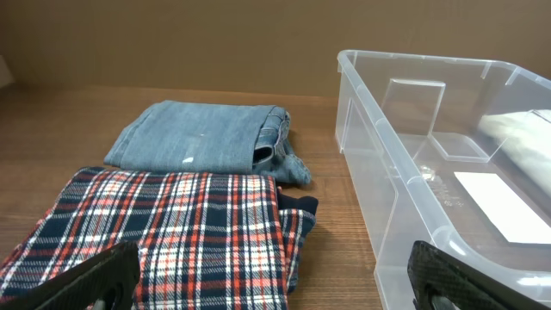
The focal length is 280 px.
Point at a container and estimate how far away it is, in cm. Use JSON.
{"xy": [422, 102], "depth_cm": 46.5}
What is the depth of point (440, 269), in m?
0.08
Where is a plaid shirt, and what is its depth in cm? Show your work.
Pixel: (203, 222)
Endpoints: (31, 234), (299, 247)
Size in the image = √((299 - 31)² + (247 - 234)²) = 268 px
Real size ≈ 23.6 cm
Depth = focal length × real size / size in the image = 280 × 23.6 / 268 = 24.7 cm
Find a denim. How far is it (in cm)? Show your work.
Pixel: (184, 137)
Endpoints: (122, 131), (289, 145)
Size in the image = √((289 - 122)² + (145 - 131)²) = 168 px
Real size ≈ 22.7 cm
Depth = focal length × real size / size in the image = 280 × 22.7 / 168 = 37.8 cm
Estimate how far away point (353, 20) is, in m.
0.53
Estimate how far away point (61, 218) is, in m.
0.26
